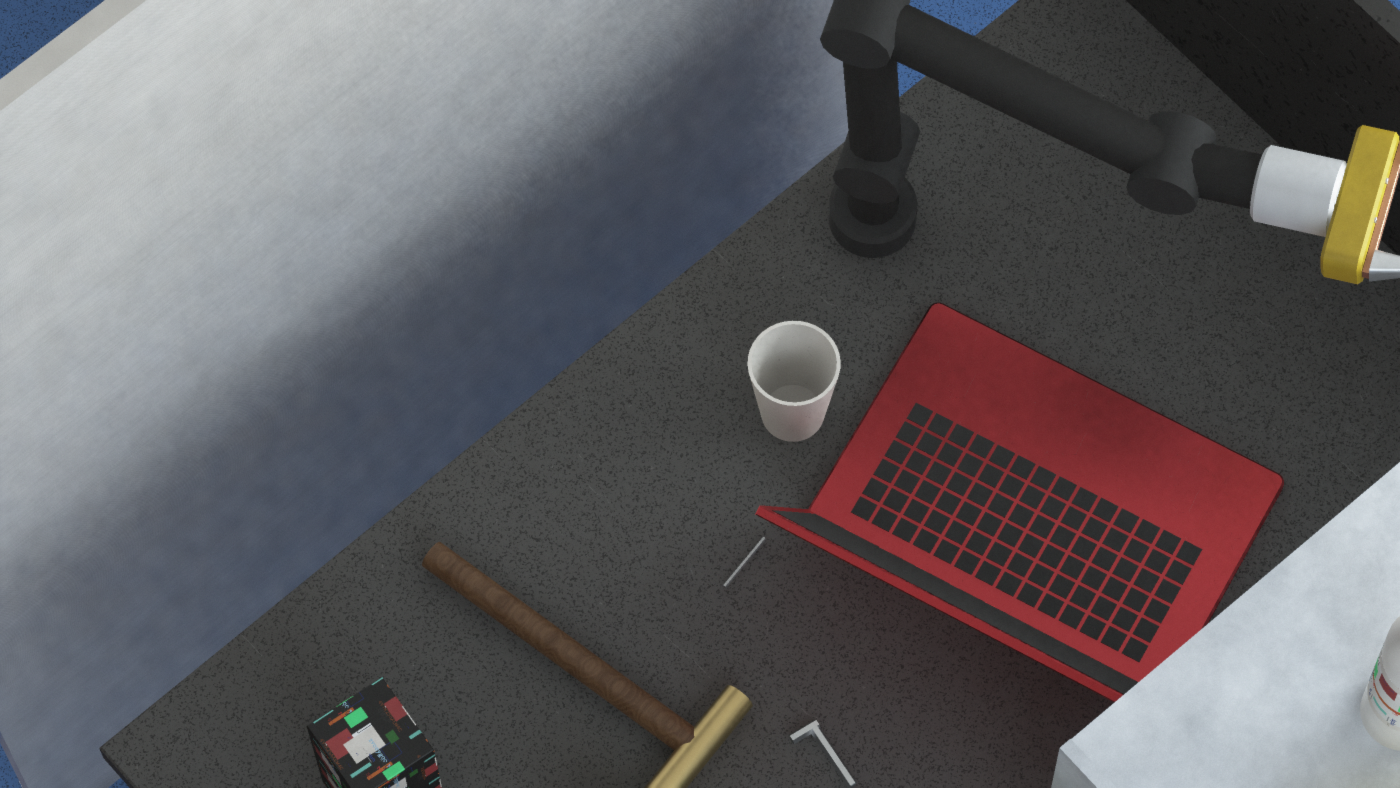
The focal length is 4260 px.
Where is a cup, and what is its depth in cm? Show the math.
Location: (793, 378)
Edges: (770, 432), (807, 323)
Size in pixels = √((807 − 770)² + (432 − 323)²) = 115 px
True size ≈ 9.7 cm
Depth = focal length × true size / size in pixels = 4260 × 9.7 / 115 = 359.3 cm
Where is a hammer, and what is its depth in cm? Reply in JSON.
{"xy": [599, 673], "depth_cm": 339.3}
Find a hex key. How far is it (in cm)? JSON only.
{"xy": [826, 749], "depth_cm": 338.4}
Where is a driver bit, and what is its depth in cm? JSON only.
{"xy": [744, 562], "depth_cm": 345.3}
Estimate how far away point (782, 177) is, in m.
4.274
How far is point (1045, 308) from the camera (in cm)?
354.3
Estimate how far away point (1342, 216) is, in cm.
325.1
